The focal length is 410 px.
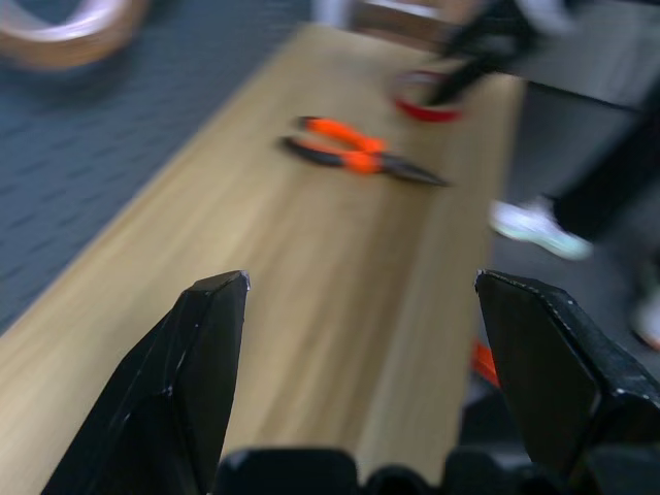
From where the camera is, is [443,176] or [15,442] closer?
[15,442]

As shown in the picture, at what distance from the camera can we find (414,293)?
1.050 ft

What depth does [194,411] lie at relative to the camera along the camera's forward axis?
6.7cm

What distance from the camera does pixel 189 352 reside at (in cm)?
6.7

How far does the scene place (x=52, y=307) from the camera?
0.30 m

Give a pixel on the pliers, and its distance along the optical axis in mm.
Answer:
(356,155), 386 mm

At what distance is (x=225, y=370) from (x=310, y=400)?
204 millimetres

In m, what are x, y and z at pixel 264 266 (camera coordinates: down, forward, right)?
(0.015, 0.333, -0.053)

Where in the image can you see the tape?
[428, 103]

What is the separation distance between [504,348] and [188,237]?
303 millimetres

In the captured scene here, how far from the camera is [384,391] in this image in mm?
273

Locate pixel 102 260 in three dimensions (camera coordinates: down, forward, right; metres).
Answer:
(0.010, 0.327, -0.184)

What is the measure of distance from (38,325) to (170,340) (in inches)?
11.51

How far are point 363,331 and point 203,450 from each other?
24.0cm

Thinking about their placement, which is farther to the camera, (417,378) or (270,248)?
(270,248)

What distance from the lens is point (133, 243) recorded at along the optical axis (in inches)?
13.32

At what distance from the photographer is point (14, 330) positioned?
0.29 m

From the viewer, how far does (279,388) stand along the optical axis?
0.907 feet

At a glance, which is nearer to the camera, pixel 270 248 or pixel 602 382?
pixel 602 382
